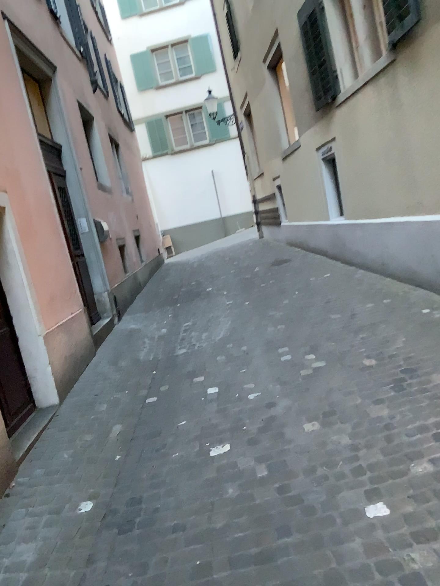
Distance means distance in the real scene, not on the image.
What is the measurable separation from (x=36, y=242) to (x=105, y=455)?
6.83 ft

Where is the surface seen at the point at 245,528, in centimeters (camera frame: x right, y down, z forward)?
(12, 107, 214)

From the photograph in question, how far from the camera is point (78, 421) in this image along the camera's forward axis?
3.63 m

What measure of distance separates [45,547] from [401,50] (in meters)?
4.89

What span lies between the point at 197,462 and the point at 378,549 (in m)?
1.17

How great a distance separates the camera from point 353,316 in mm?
4703

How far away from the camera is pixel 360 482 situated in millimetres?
2250

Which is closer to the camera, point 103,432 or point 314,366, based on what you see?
point 103,432

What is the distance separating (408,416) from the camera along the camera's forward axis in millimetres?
2678

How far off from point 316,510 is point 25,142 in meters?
3.86

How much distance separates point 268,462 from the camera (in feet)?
8.53

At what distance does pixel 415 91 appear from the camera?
4535mm

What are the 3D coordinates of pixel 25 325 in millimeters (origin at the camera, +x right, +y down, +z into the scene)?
(-1539, 306, 3867)

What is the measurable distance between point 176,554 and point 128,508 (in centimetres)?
48

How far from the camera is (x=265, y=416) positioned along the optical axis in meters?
3.12

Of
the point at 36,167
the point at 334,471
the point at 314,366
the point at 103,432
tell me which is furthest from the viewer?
the point at 36,167

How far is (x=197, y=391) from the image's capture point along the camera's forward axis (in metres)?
3.81

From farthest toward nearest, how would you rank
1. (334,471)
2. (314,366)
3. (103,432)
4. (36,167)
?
(36,167)
(314,366)
(103,432)
(334,471)

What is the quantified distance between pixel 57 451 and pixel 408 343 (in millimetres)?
2638

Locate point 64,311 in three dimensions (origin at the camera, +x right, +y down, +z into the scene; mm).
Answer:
(-1456, 233, 4582)

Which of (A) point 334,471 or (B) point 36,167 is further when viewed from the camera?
(B) point 36,167

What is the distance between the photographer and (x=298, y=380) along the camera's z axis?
3551 mm
